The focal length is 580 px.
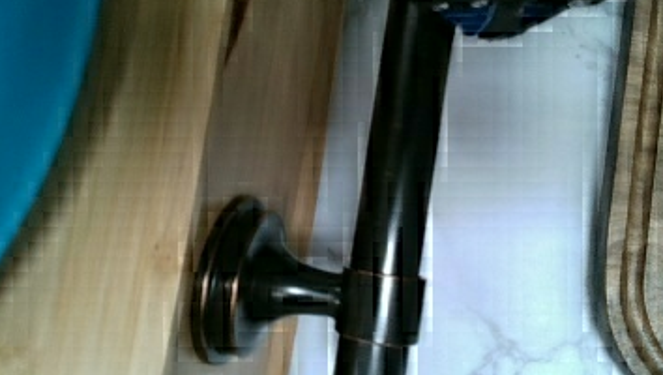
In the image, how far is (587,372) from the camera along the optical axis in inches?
9.30

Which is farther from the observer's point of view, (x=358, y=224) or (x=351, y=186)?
(x=351, y=186)

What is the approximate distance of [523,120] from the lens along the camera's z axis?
0.820ft

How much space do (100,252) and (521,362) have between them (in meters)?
0.177

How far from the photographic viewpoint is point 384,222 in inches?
6.60

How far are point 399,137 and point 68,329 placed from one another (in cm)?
10.0

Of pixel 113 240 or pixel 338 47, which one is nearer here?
pixel 113 240

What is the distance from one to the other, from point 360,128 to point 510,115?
2.63 inches

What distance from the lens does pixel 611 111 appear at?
24.3cm

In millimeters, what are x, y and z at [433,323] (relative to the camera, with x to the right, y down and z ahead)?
(44, 59, 251)

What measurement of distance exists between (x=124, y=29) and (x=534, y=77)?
17.4cm

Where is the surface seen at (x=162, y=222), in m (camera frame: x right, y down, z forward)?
(-0.041, 0.008, 0.144)

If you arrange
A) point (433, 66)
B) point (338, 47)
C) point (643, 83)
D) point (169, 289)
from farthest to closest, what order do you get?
point (338, 47) > point (643, 83) > point (433, 66) > point (169, 289)

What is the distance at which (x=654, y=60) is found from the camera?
0.228m

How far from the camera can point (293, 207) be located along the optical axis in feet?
0.756

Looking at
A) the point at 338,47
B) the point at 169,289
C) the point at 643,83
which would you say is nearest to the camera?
the point at 169,289

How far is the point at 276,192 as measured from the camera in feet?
0.682

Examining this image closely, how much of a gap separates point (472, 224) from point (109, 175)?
0.158 meters

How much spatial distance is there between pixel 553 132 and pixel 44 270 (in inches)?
7.87

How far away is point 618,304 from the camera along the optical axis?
22.2cm

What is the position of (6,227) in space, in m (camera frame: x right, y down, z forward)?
(-0.067, 0.008, 0.122)

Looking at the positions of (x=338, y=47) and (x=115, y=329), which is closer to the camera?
(x=115, y=329)

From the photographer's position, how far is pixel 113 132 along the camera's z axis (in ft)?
0.487
